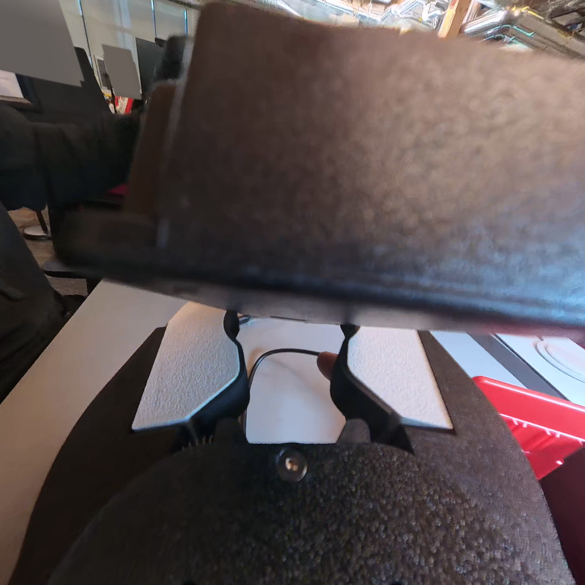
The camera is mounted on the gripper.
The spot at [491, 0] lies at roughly 116.6 inches from the camera.
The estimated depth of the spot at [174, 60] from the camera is 9.6 inches.
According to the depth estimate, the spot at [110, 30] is 163.9 inches from the camera.
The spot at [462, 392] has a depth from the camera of 2.7 inches.
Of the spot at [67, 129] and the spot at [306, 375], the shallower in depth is the spot at [306, 375].
